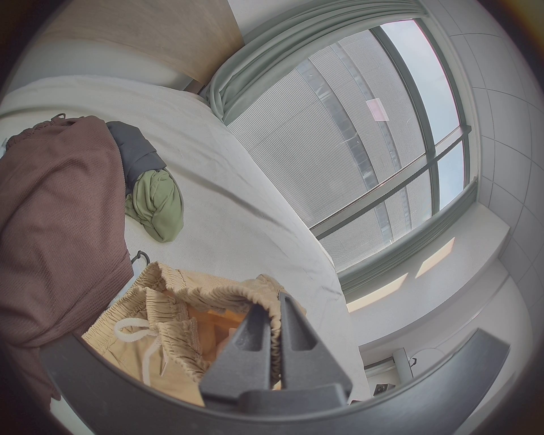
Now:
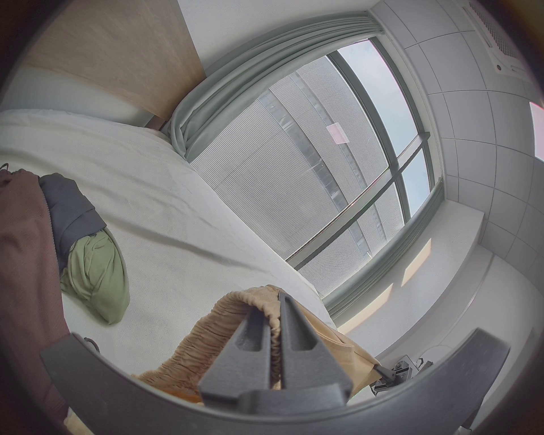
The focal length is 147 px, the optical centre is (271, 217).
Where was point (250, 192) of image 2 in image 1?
[283, 158]
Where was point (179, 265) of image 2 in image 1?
[221, 207]
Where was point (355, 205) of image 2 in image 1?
[385, 185]
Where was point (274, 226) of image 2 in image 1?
[302, 194]
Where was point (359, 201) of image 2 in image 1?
[389, 182]
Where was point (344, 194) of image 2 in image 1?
[376, 174]
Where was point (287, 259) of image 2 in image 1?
[311, 228]
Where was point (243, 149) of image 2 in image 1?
[279, 116]
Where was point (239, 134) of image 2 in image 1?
[276, 100]
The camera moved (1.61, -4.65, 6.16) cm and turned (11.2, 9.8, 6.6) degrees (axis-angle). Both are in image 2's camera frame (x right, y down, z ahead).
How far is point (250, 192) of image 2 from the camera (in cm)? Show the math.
Same point in image 1: (283, 158)
Lens distortion: small
With the camera's turn undone = (283, 158) rotated by (-11.2, -9.8, -6.6) degrees = (253, 190)
Disparity in x = 253 − 250 = 3 px, too small to triangulate
Depth ≈ 119.0 cm
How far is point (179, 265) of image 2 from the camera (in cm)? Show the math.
Same point in image 1: (221, 207)
Lens distortion: too large to triangulate
Depth ≈ 31.1 cm
